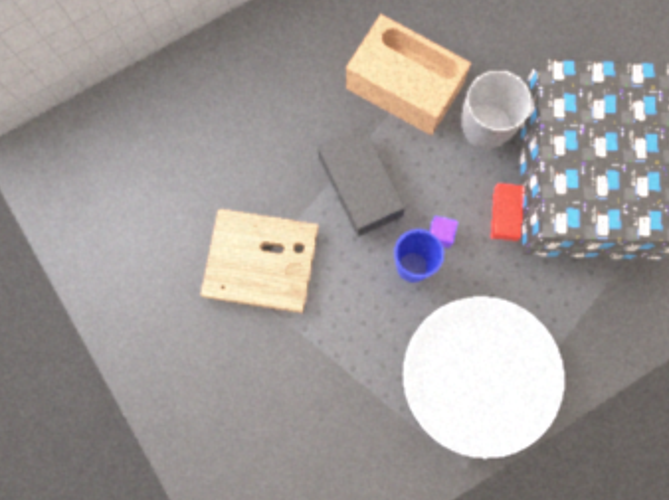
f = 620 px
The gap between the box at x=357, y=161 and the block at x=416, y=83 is 56 mm.
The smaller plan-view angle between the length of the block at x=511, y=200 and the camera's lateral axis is 84°.
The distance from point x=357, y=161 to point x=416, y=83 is 139 mm.
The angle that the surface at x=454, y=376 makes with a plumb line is 90°.
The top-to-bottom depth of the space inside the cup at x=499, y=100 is 78 mm.
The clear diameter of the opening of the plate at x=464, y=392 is 208 mm.
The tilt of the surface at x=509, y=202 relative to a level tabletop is 0°.
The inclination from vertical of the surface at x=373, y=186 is 90°.
